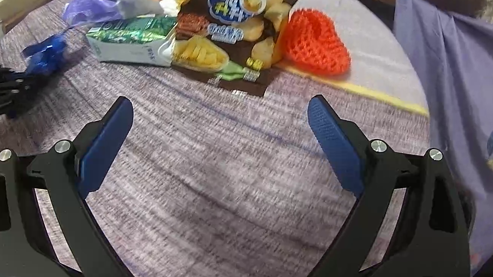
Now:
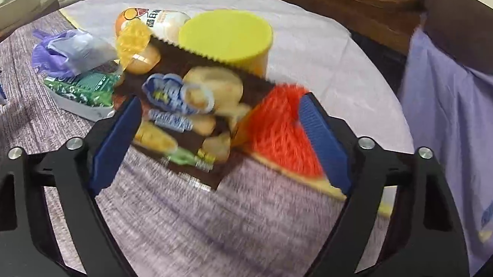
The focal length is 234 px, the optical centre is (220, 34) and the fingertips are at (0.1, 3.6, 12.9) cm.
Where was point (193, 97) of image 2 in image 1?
[250, 1]
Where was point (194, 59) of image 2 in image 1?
out of view
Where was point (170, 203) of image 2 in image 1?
[226, 113]
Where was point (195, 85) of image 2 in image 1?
out of view
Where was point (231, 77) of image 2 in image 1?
out of view
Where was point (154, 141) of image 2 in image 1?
[209, 58]
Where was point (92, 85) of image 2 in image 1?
[141, 26]
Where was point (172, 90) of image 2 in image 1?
[232, 0]
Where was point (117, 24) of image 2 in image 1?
out of view
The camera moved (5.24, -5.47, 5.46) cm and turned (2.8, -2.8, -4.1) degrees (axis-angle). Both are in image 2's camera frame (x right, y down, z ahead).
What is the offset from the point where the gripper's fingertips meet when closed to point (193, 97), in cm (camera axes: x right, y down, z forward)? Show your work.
Match in image 1: (250, 1)
Lens distortion: small
Corrected for the turn = (250, 1) rotated by (-2.8, 2.8, 4.1) degrees = (263, 15)
Disparity in y = 15 - 97 = -82 px
Pixels from centre = 15 - 34 = -19 px
Depth = (focal length · move down - pixels from centre · move ahead) / disparity = (234 · (-5.47) - (-19) · 5.46) / (-82) = (-1279.98 - (-103.74)) / (-82) = -1176.24 / (-82) = 14.3 cm
Right of the camera = (x - centre x) · depth / focal length = (193 - 220) · 14.3 / 234 = -1.7 cm
Down from the camera = (y - centre y) · depth / focal length = (97 - 34) · 14.3 / 234 = 3.9 cm
From the fingertips = (right, down, depth) - fingertips = (-1.7, 3.9, 14.3) - (0.1, 3.6, 12.9) = (-1.8, 0.3, 1.4) cm
If I closed now, would that point be between the fingertips? maybe
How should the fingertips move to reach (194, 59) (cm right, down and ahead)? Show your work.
Match in image 1: out of view, so can't triangulate
Estimated depth ≈ 13.5 cm
Right of the camera = (x - centre x) · depth / focal length = (194 - 220) · 13.5 / 234 = -1.5 cm
Down from the camera = (y - centre y) · depth / focal length = (59 - 34) · 13.5 / 234 = 1.4 cm
From the fingertips = (right, down, depth) - fingertips = (-1.5, 1.4, 13.5) - (0.1, 3.6, 12.9) = (-1.6, -2.2, 0.6) cm
If I closed now, would that point be between the fingertips? no
